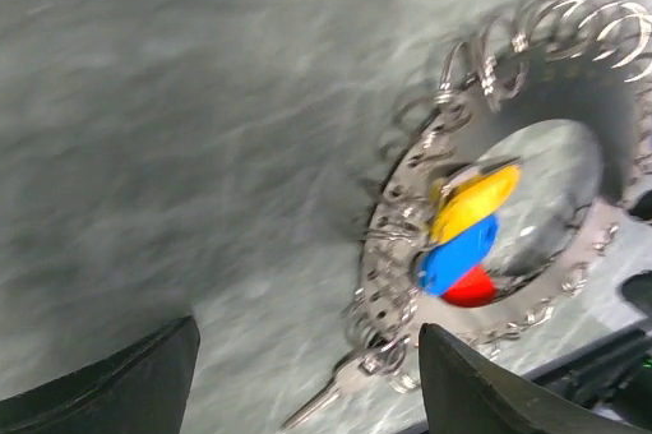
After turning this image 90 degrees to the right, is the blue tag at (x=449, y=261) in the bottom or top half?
Bottom
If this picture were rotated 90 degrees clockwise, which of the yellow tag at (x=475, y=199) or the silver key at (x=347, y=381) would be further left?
The silver key
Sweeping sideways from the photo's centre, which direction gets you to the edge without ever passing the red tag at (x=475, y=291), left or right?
Left
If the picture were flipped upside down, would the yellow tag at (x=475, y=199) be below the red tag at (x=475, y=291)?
Yes
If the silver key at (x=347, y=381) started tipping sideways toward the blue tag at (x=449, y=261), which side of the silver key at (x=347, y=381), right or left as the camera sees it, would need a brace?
Right
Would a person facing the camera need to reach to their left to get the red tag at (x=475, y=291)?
Yes
